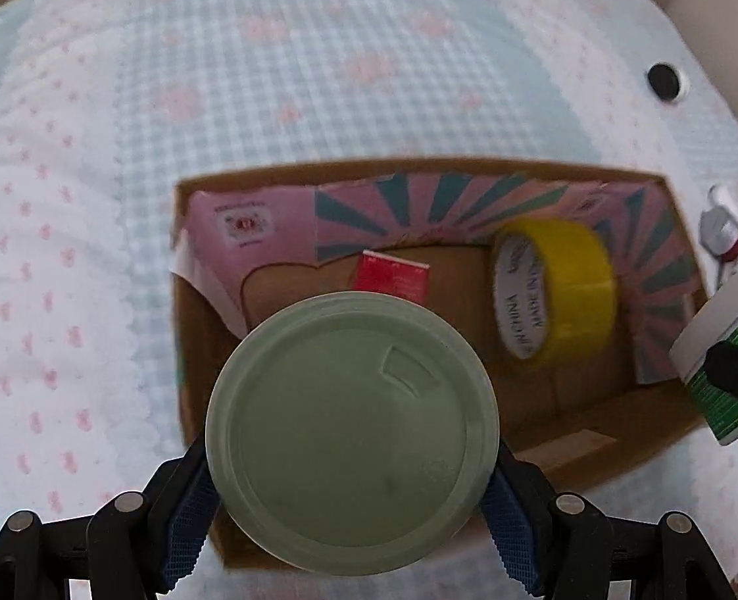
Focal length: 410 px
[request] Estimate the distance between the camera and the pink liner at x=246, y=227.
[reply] The camera sees the pink liner at x=246, y=227 at a depth of 19.6 centimeters.
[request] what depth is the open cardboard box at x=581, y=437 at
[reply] The image puts the open cardboard box at x=581, y=437 at a depth of 20.4 centimeters.
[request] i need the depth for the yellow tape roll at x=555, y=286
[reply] Looking through the camera, the yellow tape roll at x=555, y=286 is about 18.5 centimeters away.
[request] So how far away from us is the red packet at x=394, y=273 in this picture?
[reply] The depth at the red packet at x=394, y=273 is 22.4 centimeters.
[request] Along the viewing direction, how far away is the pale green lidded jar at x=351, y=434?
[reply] The pale green lidded jar at x=351, y=434 has a depth from the camera of 9.0 centimeters.
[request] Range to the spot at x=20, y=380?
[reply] The z-distance from the camera to the spot at x=20, y=380 is 20.0 centimeters.
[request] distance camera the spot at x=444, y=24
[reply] The range from the camera to the spot at x=444, y=24 is 34.8 centimeters.
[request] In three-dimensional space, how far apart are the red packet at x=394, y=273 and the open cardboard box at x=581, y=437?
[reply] A straight line from the red packet at x=394, y=273 to the open cardboard box at x=581, y=437 would be 14.6 centimeters long.
